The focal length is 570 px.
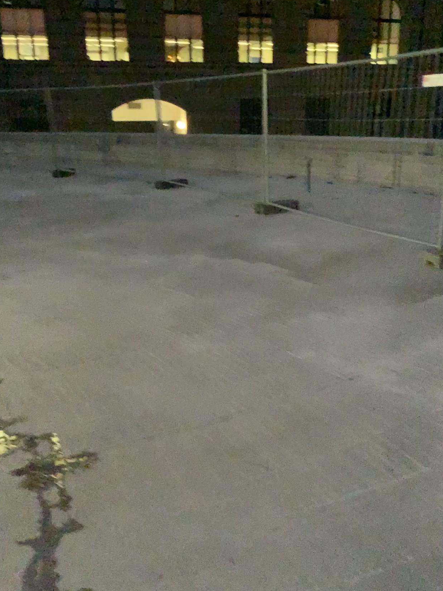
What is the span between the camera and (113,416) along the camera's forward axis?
2.92 m

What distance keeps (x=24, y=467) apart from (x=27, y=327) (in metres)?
1.85

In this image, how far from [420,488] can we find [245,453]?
752mm

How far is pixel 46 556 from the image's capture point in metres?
1.99

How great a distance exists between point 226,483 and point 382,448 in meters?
0.75

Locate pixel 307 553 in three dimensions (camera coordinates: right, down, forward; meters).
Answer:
(0.30, 0.89, 1.97)

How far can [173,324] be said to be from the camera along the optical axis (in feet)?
13.7

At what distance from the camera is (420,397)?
3.06 meters

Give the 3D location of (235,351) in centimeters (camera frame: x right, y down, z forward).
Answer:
(9, 36, 369)

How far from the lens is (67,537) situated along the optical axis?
208cm

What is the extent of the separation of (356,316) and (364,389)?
1.21m

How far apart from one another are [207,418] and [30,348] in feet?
5.04

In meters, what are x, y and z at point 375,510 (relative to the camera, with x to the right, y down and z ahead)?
(0.59, 0.82, 2.18)

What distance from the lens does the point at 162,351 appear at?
3.70m

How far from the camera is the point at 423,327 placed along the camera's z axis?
405cm

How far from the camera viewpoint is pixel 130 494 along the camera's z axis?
2310 millimetres

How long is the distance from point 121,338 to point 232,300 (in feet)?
3.62

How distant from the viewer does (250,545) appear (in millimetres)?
2015
